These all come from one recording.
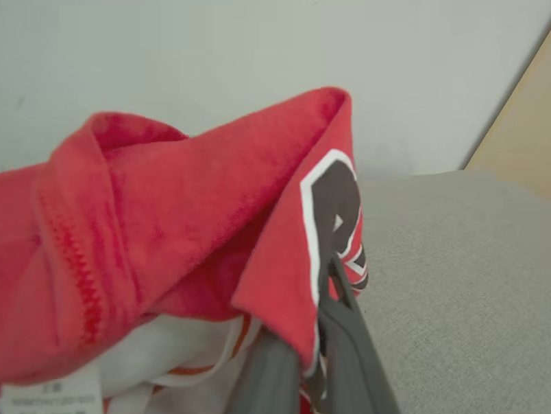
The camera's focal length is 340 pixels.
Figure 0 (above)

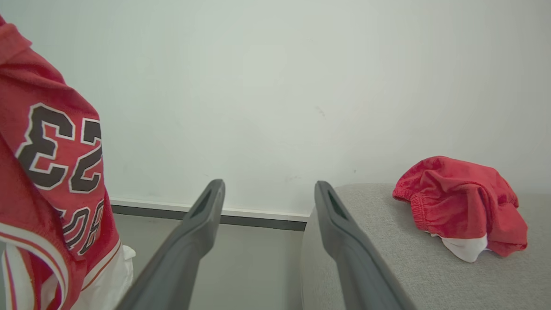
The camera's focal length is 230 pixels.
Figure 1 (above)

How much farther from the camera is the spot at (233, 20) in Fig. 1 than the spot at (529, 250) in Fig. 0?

234 mm

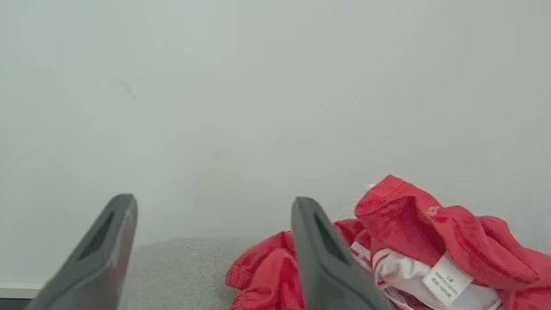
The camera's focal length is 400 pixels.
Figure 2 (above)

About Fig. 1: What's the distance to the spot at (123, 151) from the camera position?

~753 mm

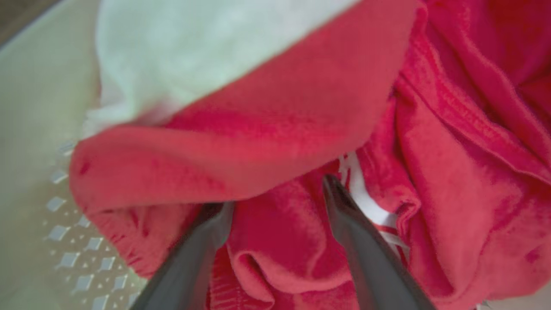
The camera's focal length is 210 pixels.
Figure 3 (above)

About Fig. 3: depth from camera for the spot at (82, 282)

~102 mm

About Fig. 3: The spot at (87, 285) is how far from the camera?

~105 mm

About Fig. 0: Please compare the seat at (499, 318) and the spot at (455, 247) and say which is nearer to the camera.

the seat at (499, 318)

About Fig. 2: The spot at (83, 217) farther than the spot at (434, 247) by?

~337 mm

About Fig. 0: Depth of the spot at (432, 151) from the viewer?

~849 mm

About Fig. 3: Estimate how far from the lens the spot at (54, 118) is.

~79 mm

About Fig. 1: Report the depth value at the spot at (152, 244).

~726 mm

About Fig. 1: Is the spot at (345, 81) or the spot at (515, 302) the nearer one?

the spot at (515, 302)

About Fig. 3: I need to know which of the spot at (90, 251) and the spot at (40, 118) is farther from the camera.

the spot at (90, 251)

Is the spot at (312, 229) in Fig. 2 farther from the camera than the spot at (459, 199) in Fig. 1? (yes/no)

no

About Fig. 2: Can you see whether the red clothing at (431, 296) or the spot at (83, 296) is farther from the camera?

the red clothing at (431, 296)

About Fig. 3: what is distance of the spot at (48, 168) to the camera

~89 mm

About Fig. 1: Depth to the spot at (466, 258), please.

~267 mm

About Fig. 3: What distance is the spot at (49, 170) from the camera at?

~89 mm

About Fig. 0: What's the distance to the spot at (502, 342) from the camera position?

~236 mm

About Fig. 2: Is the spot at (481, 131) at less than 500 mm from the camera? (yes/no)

no

